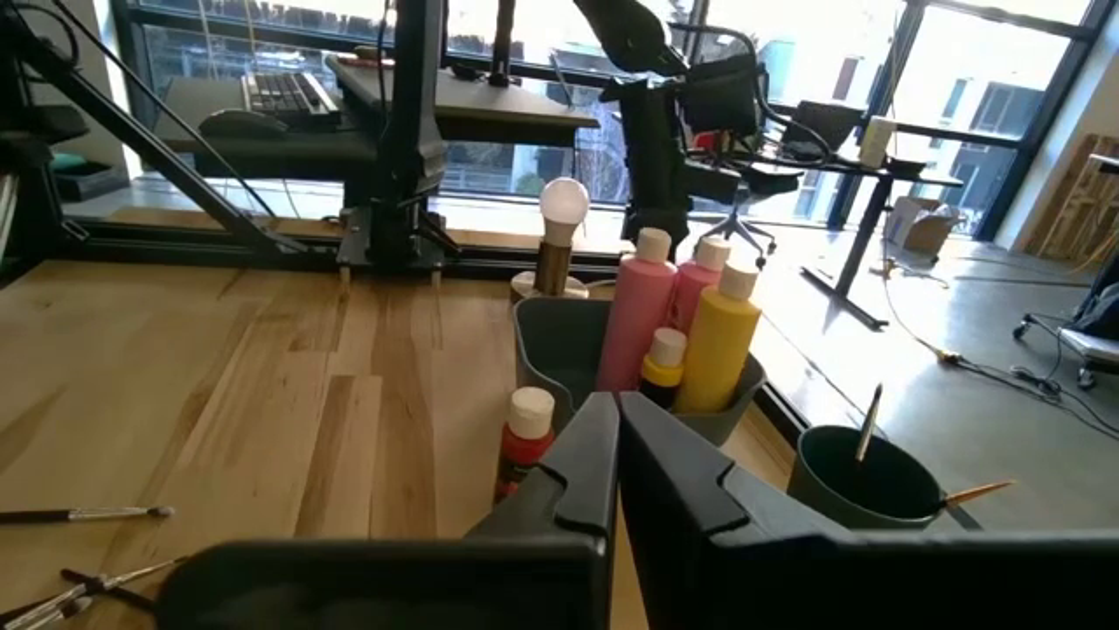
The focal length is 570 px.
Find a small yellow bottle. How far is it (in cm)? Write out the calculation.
Pixel: (724, 324)
Edge pixels: (697, 412), (742, 268)
Apparent span = √((742 − 697)² + (412 − 268)²) = 151 px
Real span ≈ 12.5 cm
Distance = focal length × real span / apparent span = 570 × 12.5 / 151 = 47.2 cm
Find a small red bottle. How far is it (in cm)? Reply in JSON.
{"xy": [527, 434], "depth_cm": 35.2}
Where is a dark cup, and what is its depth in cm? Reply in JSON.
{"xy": [880, 492], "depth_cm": 35.7}
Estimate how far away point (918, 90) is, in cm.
390.1
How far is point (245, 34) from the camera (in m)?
2.860
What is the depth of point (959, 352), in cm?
282.3
